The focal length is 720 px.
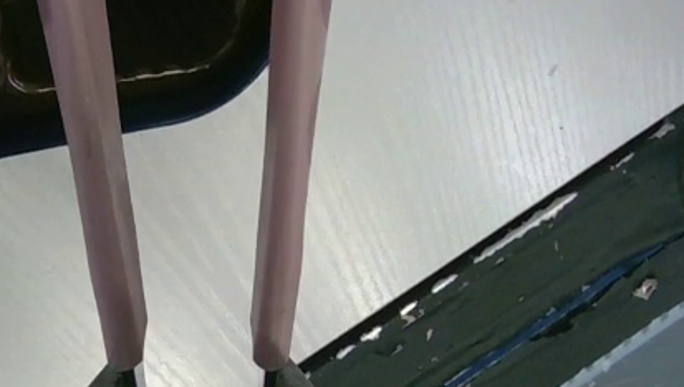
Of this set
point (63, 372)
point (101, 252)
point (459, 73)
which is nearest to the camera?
point (101, 252)

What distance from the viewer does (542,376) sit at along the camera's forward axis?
0.349 meters

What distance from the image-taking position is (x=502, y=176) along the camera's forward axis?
272mm

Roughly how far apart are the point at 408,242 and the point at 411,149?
1.50 inches

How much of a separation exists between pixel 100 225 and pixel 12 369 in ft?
0.445

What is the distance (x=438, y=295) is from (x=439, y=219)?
0.036 meters

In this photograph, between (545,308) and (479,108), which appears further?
(545,308)

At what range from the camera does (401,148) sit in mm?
241

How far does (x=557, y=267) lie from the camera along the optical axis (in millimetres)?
314

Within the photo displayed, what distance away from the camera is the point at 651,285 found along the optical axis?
347 mm

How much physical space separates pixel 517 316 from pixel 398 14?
0.158 metres

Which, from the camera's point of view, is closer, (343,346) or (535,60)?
(535,60)

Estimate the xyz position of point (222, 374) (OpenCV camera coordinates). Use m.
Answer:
(-0.043, 0.065, 0.251)

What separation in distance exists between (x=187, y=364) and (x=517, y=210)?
136 mm

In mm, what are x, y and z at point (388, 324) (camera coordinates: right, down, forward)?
(17, 51, 281)

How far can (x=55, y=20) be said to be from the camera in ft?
0.276

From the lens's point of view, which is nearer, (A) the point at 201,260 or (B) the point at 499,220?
(A) the point at 201,260

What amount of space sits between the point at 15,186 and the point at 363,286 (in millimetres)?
132

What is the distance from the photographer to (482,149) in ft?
0.855

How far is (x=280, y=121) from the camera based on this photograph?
0.320 feet

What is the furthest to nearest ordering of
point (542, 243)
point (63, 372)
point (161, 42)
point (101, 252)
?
point (542, 243), point (63, 372), point (161, 42), point (101, 252)

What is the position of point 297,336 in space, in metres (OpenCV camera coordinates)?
(-0.017, 0.052, 0.261)

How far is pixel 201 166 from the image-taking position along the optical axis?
0.205 metres
